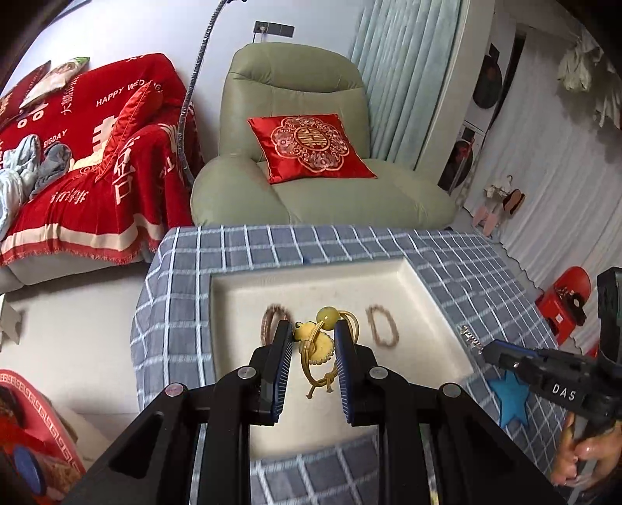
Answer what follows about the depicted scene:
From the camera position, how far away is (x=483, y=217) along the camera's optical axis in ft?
6.135

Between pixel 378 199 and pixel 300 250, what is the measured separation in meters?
0.486

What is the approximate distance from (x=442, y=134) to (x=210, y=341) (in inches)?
55.05

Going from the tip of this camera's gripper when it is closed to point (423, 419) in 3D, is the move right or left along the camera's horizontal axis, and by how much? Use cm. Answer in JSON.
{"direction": "right", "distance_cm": 3.6}

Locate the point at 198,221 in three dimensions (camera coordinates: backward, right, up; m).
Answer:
(-0.514, -0.271, 0.104)

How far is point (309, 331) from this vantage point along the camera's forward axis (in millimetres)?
127

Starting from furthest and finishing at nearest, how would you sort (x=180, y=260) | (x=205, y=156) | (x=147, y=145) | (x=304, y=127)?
(x=205, y=156) → (x=304, y=127) → (x=147, y=145) → (x=180, y=260)

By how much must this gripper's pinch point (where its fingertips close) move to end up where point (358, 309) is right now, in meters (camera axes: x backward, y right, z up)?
(-0.178, 0.058, -0.023)

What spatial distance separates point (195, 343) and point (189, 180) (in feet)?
1.991

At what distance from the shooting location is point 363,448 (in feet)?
0.608

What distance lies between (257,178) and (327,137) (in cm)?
35.9

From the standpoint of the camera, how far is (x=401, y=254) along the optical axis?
42.3 centimetres

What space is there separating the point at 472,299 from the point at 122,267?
51.58 inches

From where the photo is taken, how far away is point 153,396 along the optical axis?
17.4 cm

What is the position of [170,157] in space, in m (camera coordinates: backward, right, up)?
(-0.569, -0.429, 0.323)

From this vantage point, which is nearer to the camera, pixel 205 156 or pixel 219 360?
pixel 219 360

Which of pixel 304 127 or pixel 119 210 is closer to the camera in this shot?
pixel 119 210

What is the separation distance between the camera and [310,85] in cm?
92.1

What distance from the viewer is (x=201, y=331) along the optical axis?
0.246 meters

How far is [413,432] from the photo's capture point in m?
0.047

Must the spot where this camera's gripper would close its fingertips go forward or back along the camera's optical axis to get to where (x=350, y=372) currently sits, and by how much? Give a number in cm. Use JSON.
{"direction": "back", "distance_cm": 5.2}

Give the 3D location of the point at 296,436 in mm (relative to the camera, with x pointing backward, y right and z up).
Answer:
(-186, -17, -161)

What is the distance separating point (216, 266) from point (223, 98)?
3.201 feet

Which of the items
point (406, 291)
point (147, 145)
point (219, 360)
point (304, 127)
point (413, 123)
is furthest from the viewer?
point (413, 123)

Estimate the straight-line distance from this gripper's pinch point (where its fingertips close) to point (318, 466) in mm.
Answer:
158

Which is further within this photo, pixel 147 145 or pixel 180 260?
pixel 147 145

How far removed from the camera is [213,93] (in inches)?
41.39
